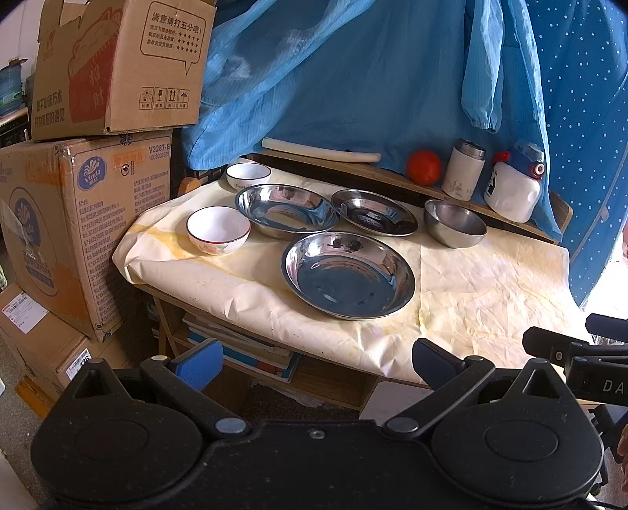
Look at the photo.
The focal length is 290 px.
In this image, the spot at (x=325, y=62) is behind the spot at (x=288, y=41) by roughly one hundred forty-nine millimetres.
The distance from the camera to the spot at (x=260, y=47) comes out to three hundred forty-eight millimetres.
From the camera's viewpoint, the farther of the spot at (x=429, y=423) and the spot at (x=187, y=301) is the spot at (x=187, y=301).
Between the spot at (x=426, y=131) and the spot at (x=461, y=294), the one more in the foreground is the spot at (x=461, y=294).
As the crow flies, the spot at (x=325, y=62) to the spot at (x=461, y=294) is four hundred eighty-five millimetres.
